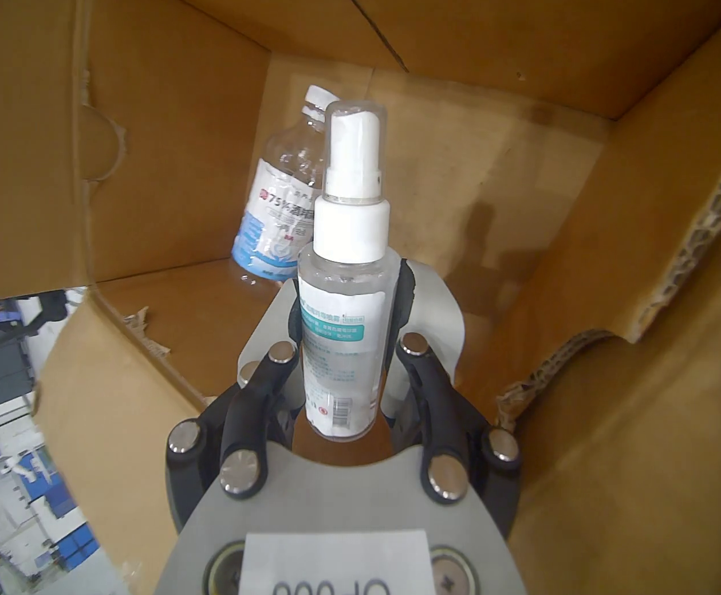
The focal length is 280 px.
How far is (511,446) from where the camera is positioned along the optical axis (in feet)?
0.224

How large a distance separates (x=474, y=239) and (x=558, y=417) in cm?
15.0

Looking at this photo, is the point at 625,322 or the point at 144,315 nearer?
the point at 625,322

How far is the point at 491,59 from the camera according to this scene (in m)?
0.134

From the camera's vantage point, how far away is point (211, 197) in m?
0.268

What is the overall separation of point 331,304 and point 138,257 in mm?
243

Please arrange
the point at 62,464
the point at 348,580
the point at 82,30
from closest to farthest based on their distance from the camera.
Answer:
1. the point at 348,580
2. the point at 82,30
3. the point at 62,464

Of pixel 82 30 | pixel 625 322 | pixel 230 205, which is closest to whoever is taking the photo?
pixel 625 322

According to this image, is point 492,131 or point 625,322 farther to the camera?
point 492,131

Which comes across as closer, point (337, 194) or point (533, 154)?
point (337, 194)

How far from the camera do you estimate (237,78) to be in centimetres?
22.4

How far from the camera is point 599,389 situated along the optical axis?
0.071 meters

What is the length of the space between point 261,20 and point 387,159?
0.133 metres

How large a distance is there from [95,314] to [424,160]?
0.271m

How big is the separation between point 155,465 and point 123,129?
228mm

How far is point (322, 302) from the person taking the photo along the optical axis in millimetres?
95

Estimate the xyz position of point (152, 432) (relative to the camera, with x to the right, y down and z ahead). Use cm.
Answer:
(-12.5, 8.1, 15.8)

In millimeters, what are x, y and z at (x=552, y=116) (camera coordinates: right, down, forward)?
(122, -115, 165)

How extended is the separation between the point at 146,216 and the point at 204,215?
0.180 feet

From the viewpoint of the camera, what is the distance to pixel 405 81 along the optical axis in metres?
0.199

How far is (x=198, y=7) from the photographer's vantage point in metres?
0.168

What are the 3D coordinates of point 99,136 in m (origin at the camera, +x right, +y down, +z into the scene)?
(-0.181, -0.111, 0.168)

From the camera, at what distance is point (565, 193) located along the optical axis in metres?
0.173
